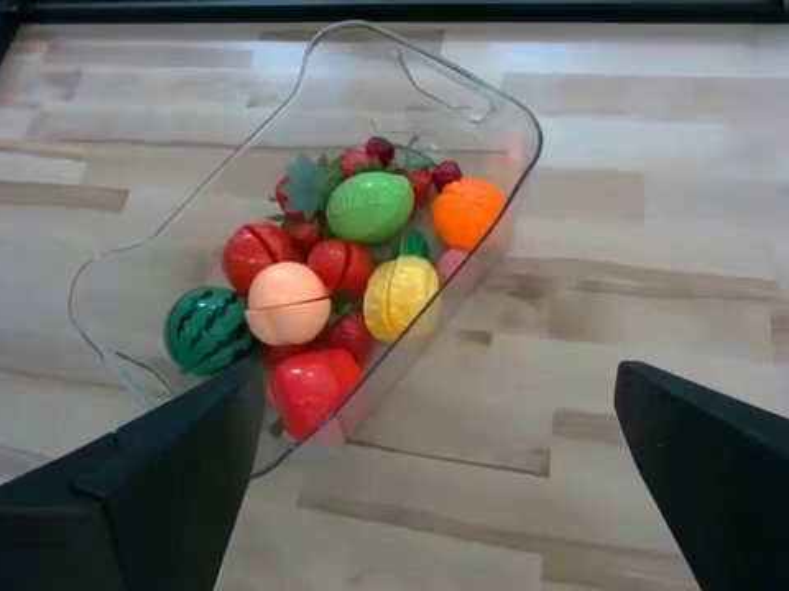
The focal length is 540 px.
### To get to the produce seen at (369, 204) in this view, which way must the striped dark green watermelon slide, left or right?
right

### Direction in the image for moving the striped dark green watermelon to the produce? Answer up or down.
up

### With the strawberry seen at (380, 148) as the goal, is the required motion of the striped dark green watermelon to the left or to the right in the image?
right

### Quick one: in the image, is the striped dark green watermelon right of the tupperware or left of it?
left

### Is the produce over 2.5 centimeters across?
yes

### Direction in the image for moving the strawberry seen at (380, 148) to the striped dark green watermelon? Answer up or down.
down

